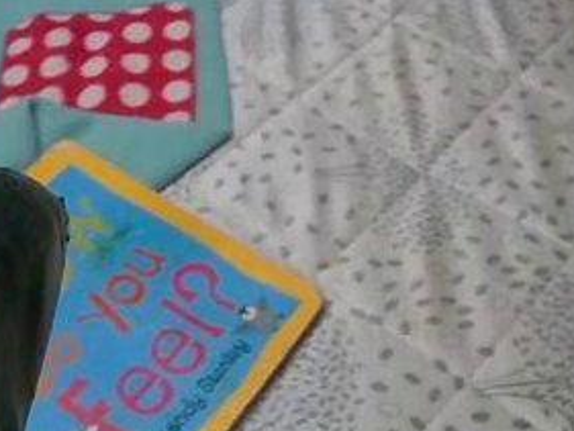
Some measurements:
Which one is more in the foreground, point <284, 66> or point <456, 374>?
Answer: point <456, 374>
How far does point <37, 125> lie from the point of view of this shot, in centimeters? Digits only.
Answer: 49.2
Need depth of point <119, 348> from the camera. Measure in centimeters. Digits only.
Answer: 40.2
